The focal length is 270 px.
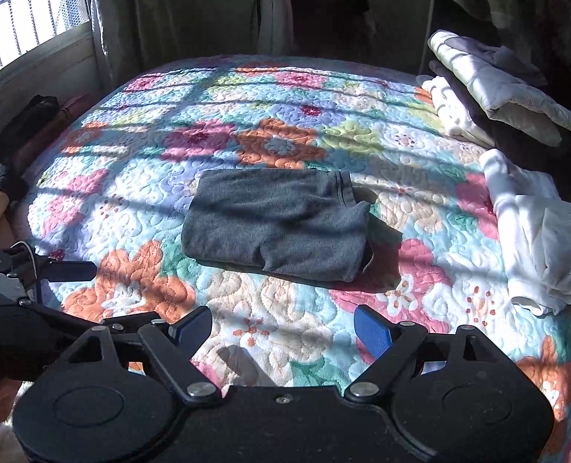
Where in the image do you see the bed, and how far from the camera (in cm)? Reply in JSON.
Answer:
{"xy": [144, 198], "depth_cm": 41.3}

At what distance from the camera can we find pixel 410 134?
522 mm

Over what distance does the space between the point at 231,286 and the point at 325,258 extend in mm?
117

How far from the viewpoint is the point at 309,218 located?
1.166 feet

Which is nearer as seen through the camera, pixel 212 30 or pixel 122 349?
pixel 122 349

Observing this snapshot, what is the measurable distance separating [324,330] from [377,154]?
0.338m

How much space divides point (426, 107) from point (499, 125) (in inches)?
9.68

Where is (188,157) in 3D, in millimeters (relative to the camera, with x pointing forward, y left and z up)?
(472, 176, 136)

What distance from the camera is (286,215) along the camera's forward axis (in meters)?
0.353

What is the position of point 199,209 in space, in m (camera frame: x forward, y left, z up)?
(0.362, 0.117, 0.031)

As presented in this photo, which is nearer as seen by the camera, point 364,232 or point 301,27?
point 364,232

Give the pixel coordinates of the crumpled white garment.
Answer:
[533,227]

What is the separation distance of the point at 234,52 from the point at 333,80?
2.966 ft

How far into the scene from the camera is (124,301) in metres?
0.303

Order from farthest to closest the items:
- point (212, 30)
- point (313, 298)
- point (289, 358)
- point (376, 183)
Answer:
point (212, 30) → point (376, 183) → point (313, 298) → point (289, 358)

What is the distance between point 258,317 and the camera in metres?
0.298

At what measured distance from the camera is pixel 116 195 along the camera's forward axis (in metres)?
0.422

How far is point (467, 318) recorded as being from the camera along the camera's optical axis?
0.281 metres

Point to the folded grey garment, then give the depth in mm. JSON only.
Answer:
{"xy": [277, 224], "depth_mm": 346}

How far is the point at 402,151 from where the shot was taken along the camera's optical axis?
484 mm
